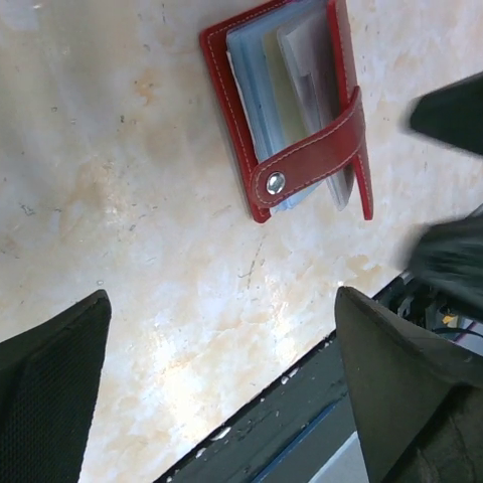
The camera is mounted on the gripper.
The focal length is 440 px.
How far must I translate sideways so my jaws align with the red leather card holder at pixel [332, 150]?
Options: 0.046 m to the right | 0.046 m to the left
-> 0.046 m to the right
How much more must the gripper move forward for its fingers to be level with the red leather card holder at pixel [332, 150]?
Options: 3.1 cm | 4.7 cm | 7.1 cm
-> 7.1 cm
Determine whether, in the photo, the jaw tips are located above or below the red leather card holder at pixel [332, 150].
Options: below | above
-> below
